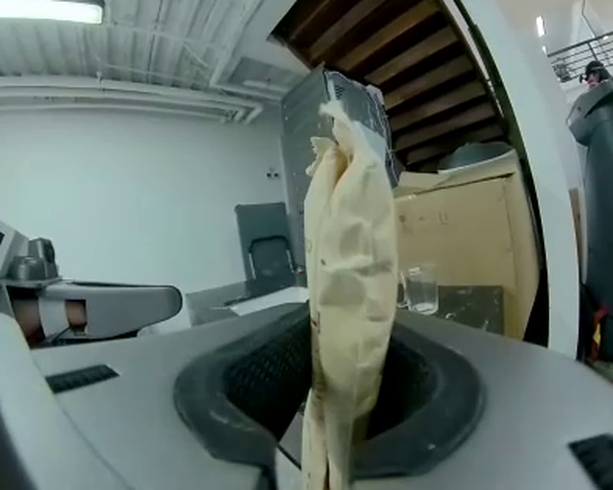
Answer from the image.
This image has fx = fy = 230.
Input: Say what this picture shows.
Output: A gripper's camera looks out past a crumpled cream item held upright in a room with overhead pipes, brown slats and a clear mug.
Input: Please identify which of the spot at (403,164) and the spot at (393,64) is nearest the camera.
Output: The spot at (393,64) is in front.
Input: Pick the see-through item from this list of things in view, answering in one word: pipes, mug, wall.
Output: Mug
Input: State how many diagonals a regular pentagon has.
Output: A regular pentagon has five diagonals.
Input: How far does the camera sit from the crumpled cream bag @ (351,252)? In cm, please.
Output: I'd say 7.5 centimeters.
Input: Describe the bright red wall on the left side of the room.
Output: The wall on the left is plain white, not bright red.
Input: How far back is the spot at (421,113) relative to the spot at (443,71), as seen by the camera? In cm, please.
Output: Around 46.3 centimeters, I think.
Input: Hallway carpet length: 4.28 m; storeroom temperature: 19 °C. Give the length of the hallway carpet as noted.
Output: 4.28 m
